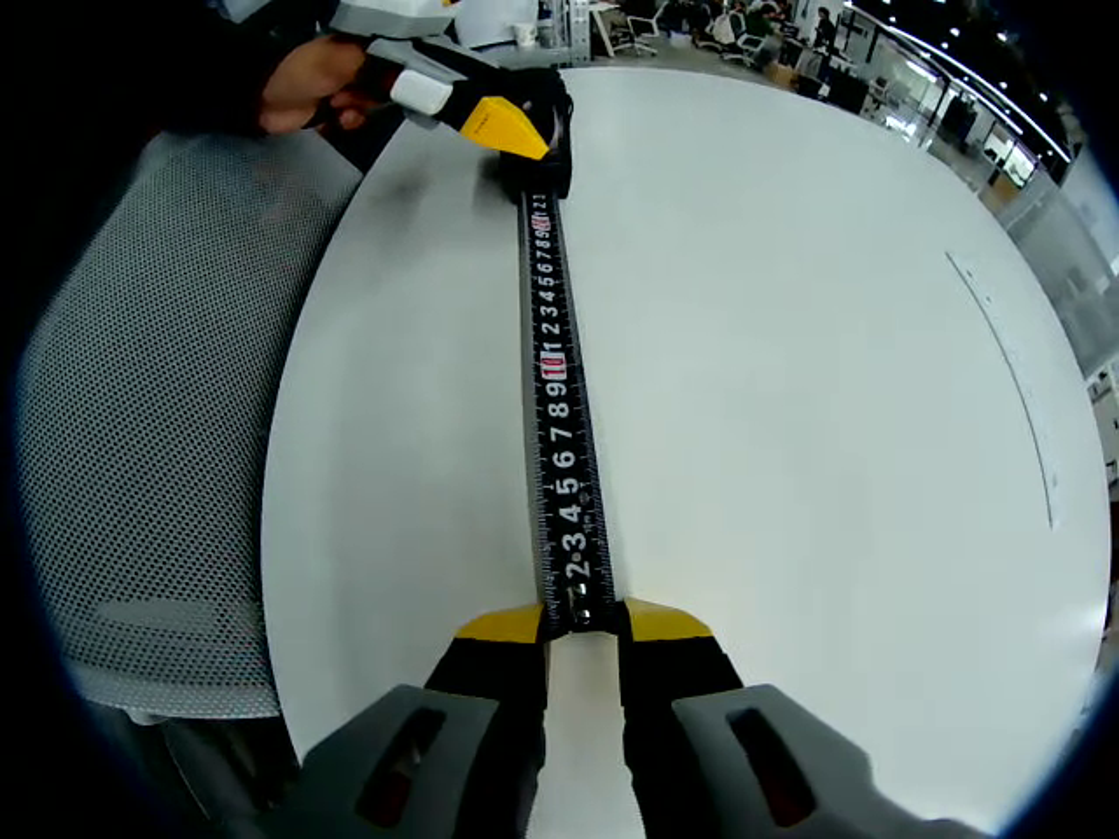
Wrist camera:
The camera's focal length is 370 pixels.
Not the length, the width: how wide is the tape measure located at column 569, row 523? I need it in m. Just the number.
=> 0.023
